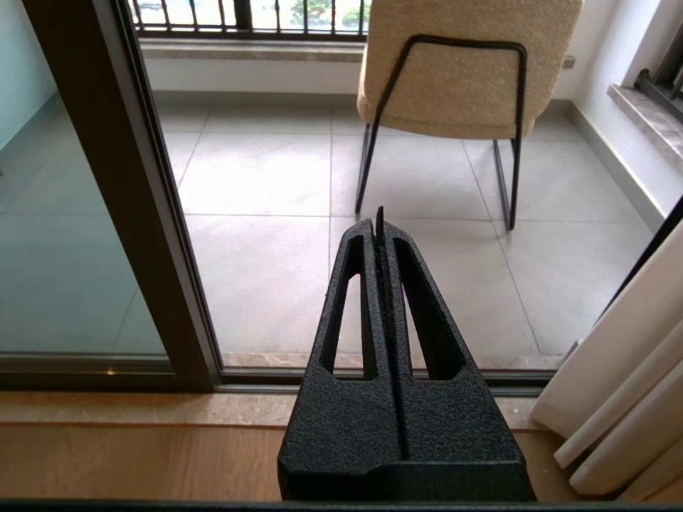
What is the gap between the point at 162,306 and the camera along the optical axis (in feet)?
3.01

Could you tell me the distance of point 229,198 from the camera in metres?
1.82

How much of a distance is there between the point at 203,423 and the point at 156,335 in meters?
0.25

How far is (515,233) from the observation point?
67.81 inches

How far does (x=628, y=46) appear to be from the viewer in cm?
192.1

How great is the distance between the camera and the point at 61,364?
42.96 inches

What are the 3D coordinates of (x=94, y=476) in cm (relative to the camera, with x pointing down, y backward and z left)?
(50.6, -103.6, 56.8)

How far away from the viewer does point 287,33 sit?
2.26 m

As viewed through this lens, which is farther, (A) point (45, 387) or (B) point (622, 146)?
(B) point (622, 146)

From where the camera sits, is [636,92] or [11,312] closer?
[11,312]

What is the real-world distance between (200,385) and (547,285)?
1.12m

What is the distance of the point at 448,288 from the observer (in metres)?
1.51

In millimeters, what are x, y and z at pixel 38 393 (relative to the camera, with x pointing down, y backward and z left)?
(345, -1130, 760)

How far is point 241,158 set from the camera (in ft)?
6.68

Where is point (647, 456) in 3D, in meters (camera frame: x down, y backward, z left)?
(0.353, -0.806, -0.539)

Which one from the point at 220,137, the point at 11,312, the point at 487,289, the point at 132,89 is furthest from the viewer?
the point at 220,137

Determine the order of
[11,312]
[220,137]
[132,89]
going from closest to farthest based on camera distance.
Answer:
[132,89] → [11,312] → [220,137]

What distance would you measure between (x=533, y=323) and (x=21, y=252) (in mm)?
1324

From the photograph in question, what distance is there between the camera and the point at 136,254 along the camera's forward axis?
2.687ft

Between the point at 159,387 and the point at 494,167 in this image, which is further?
the point at 494,167

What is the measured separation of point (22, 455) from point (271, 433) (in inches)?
23.08

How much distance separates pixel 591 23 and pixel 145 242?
7.145ft

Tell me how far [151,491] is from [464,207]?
1.42 m
